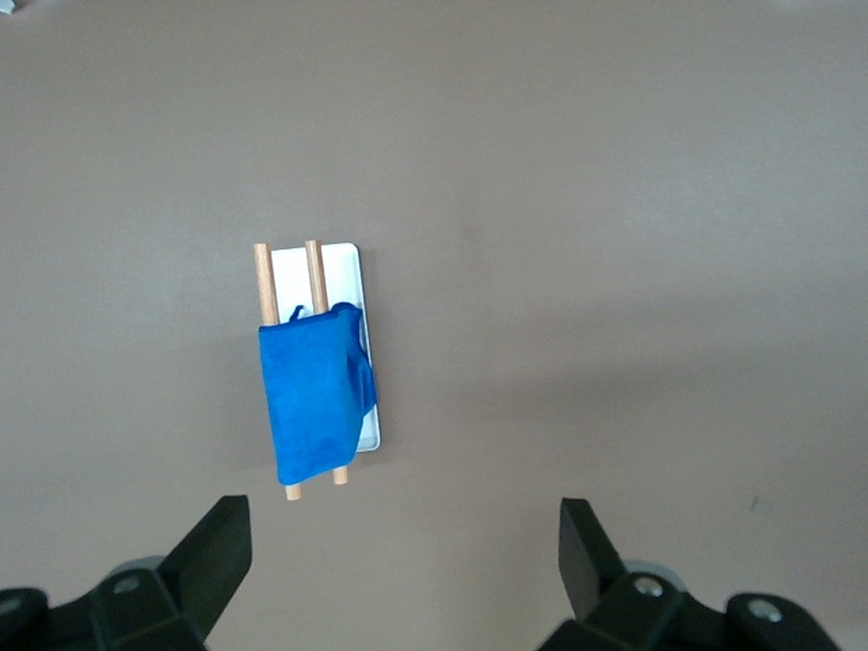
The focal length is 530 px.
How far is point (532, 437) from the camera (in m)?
0.621
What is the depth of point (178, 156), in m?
0.583
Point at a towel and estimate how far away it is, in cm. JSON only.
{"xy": [312, 393], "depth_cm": 48.6}
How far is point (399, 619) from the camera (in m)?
0.638
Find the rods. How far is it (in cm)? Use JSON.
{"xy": [262, 280], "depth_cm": 46.6}
